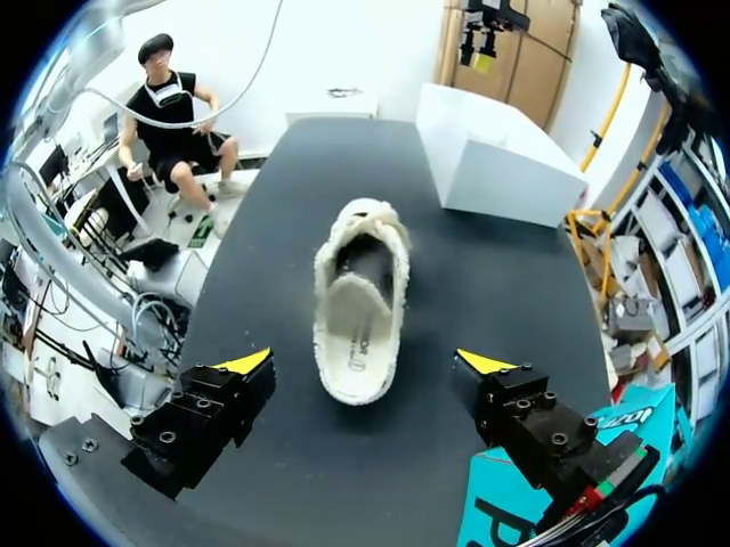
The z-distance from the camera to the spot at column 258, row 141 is 59.3 inches.
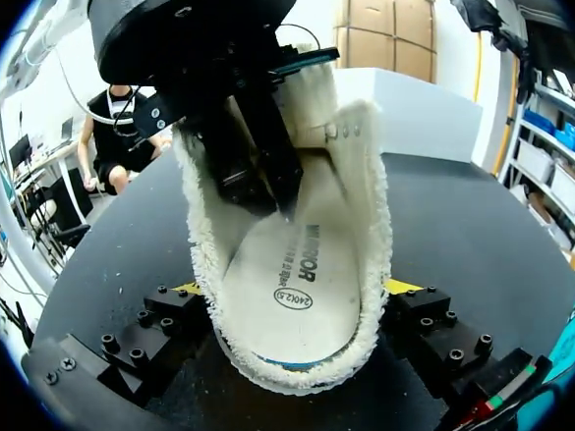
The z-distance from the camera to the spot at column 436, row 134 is 11.6 inches.
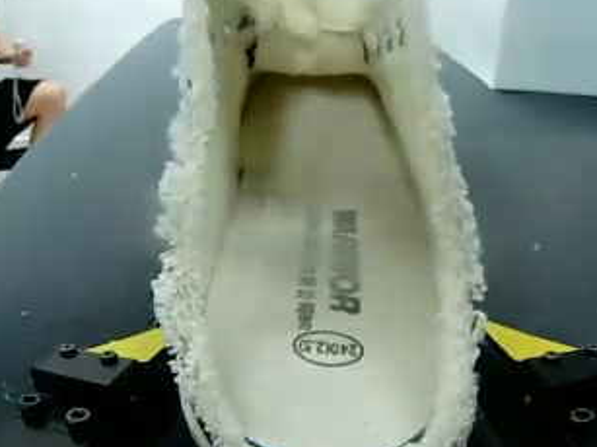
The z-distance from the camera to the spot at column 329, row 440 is 3.0 inches.
